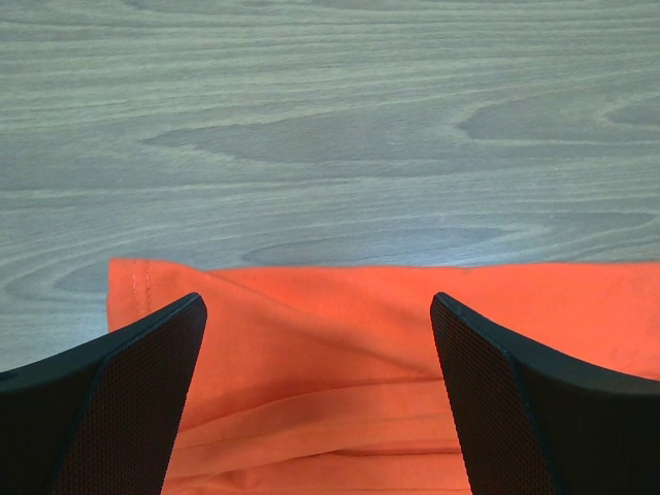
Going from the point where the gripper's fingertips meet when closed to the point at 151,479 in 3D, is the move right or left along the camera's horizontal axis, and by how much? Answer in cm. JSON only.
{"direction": "left", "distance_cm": 4.2}

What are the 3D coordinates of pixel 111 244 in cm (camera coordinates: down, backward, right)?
(-0.4, -21.3, -11.7)

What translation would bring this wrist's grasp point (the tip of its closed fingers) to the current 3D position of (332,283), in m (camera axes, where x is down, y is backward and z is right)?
(-0.002, -0.070, 0.006)

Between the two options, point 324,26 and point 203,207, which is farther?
point 324,26

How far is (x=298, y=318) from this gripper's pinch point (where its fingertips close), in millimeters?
63

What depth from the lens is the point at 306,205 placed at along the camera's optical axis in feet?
0.758

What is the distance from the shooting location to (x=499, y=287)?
0.230 meters

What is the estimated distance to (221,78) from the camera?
0.791ft

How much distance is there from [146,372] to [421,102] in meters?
0.223

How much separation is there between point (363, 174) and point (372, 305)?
78 mm

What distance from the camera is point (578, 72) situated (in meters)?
0.276

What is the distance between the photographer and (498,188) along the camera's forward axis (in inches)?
9.81

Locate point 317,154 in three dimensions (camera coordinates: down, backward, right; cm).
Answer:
(-5.8, -23.9, -0.9)

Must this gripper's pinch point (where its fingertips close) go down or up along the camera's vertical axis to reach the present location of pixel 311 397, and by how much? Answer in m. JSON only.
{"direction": "down", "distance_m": 0.053}

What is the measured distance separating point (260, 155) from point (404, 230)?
0.095 m

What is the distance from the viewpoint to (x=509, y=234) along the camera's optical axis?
244 millimetres

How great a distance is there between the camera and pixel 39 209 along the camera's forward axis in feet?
0.694

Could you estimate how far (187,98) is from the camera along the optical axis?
236mm

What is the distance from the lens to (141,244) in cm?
21.4

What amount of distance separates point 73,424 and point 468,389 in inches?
3.66

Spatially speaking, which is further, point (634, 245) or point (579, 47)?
point (579, 47)

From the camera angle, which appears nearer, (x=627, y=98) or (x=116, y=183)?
(x=116, y=183)

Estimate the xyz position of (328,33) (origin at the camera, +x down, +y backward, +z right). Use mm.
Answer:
(-141, -257, -3)

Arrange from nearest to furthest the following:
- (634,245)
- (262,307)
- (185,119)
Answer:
1. (262,307)
2. (185,119)
3. (634,245)

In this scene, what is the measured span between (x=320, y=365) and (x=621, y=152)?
0.243 m

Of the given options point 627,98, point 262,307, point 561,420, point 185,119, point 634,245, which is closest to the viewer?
point 561,420

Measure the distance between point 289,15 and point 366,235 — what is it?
0.151 m
